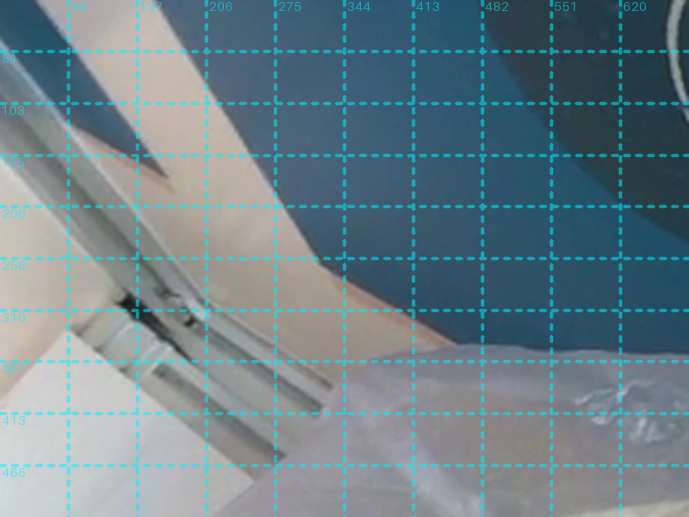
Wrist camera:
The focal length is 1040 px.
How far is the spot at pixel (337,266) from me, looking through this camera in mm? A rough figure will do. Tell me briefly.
Its depth is about 418 mm.
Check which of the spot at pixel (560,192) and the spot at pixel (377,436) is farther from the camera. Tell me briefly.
The spot at pixel (560,192) is deeper.
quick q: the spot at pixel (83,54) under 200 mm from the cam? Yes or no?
no
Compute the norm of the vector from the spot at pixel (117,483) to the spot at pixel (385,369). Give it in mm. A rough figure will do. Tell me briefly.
I'd say 449 mm.
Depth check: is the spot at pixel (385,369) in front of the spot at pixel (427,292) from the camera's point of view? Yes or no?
yes
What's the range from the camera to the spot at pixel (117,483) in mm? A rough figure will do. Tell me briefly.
571 mm.
